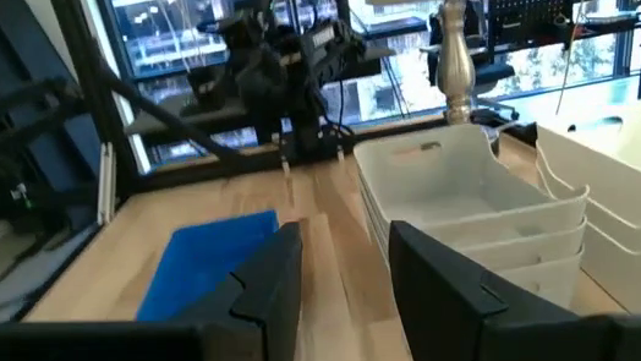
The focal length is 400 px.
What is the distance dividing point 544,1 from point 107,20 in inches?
131.53

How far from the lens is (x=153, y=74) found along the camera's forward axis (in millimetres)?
3431

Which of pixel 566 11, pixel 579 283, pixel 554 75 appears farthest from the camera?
pixel 554 75

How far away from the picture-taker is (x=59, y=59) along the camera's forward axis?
2.751 metres

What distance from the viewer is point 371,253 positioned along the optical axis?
0.460 metres

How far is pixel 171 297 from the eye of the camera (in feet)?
1.243

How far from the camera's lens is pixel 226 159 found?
77.5 centimetres

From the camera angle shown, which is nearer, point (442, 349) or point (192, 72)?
point (442, 349)

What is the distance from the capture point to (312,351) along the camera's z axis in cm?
33.7

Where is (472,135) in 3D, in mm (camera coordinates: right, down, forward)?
(163, -49, 429)

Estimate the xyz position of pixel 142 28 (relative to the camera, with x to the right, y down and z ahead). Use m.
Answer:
(-1.538, -1.308, 3.320)

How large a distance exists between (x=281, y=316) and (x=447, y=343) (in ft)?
0.098

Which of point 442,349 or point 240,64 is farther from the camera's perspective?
point 240,64

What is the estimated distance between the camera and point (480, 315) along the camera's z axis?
0.062 m

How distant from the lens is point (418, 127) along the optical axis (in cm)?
83.4

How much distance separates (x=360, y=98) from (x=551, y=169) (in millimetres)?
2858

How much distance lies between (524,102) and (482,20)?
4.586 ft

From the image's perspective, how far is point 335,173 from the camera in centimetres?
71.0

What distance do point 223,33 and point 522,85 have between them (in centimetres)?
360.8

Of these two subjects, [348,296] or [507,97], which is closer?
[348,296]

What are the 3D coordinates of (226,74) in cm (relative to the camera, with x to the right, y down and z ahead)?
(-13.8, -15.6, 57.4)

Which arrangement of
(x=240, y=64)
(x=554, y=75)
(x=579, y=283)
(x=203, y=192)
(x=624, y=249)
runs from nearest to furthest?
(x=624, y=249)
(x=579, y=283)
(x=240, y=64)
(x=203, y=192)
(x=554, y=75)

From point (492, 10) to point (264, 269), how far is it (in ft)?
9.021
